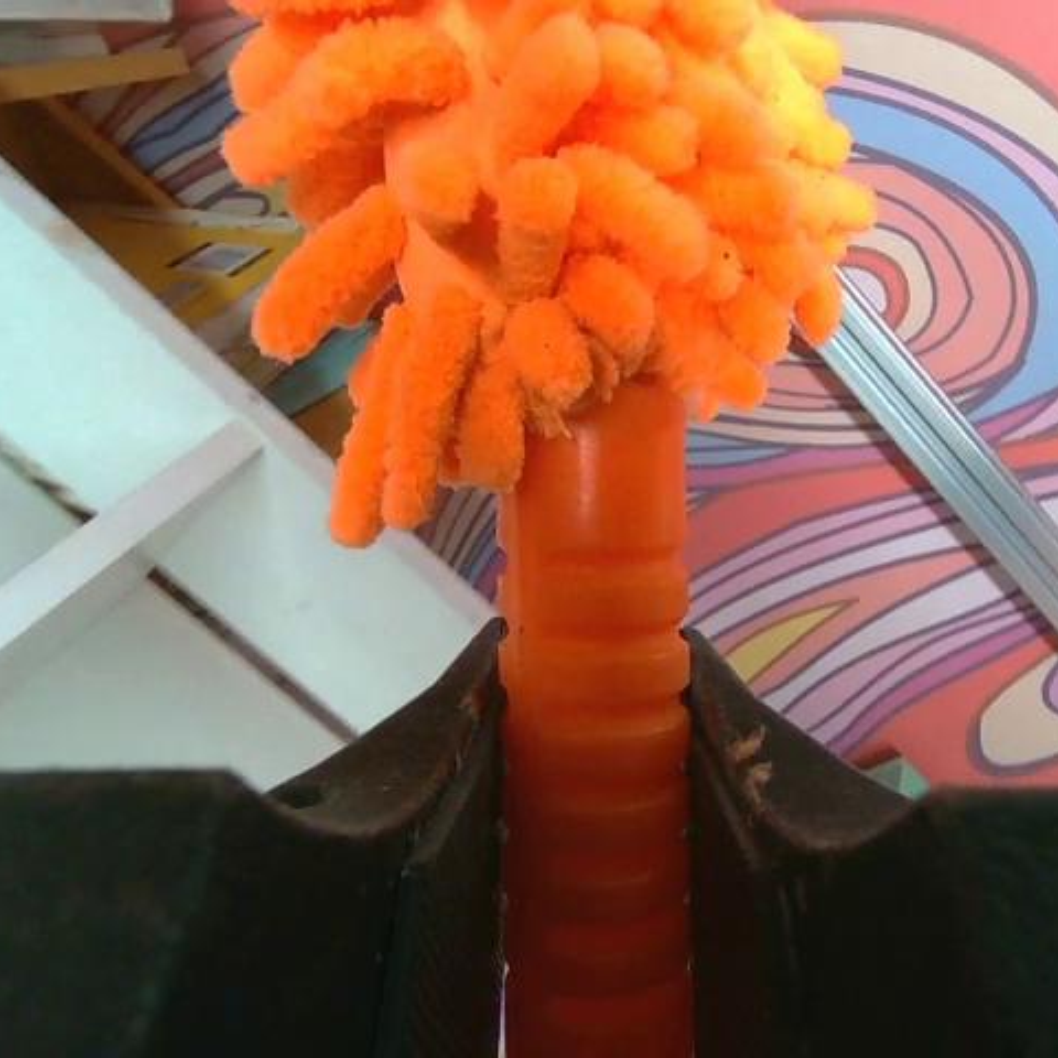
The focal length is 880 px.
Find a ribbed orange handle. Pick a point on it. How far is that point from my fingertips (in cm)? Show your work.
Where the fingertips would meet: pixel (601, 640), depth ≈ 14.9 cm
Ribbed orange handle: pixel (596, 673), depth ≈ 10.3 cm
Forward = object depth − fingertip depth = 10.3 − 14.9 = -4.6 cm
Right of the fingertips ≈ 0.0 cm
Down from the fingertips ≈ -0.2 cm
Distance = √(forward² + right² + down²) = √((-4.6)² + 0.0² + (-0.2)²) = 4.6 cm
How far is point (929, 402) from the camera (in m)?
0.426
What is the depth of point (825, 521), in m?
0.547
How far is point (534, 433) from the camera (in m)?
0.101
